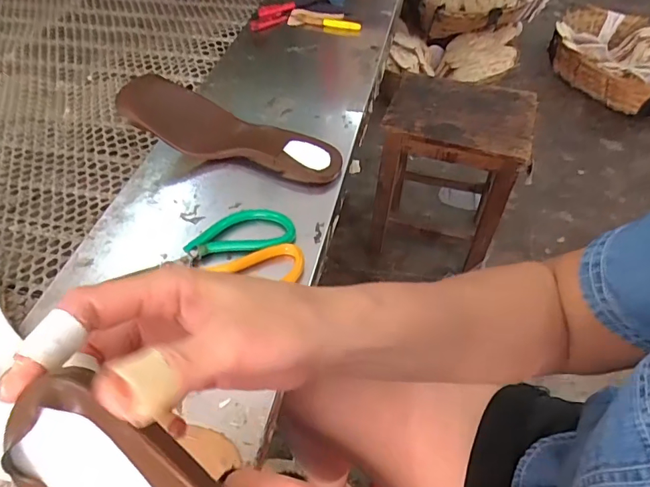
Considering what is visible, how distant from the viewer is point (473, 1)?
58.88 inches

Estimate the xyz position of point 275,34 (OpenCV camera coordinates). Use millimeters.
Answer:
(-79, -332, 714)

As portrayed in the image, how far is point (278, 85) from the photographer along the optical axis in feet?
2.035

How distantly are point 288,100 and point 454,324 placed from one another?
0.422 m

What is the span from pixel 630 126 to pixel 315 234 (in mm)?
1682

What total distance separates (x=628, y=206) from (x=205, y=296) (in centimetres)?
165.6

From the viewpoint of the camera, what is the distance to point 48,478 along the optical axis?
16.0cm

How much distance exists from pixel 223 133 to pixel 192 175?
5.9 cm

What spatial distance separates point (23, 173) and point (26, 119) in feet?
0.388

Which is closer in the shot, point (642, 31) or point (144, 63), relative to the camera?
point (144, 63)

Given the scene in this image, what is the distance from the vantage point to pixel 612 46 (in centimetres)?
173.2

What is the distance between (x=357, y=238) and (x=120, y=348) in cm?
114.4

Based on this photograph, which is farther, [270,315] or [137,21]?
[137,21]

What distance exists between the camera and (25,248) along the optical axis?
18.35 inches

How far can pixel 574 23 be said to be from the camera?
68.32 inches

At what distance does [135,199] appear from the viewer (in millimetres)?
480

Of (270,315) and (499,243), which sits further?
(499,243)

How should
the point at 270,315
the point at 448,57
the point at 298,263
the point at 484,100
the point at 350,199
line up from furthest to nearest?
the point at 448,57
the point at 350,199
the point at 484,100
the point at 298,263
the point at 270,315

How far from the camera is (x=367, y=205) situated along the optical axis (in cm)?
150.1

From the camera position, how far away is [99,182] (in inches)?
20.96

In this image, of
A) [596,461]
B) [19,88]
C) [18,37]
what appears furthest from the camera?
[18,37]

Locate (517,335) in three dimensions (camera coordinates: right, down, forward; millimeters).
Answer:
(124, 59, 290)

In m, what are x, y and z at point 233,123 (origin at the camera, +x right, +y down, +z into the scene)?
(-0.107, -0.141, 0.526)
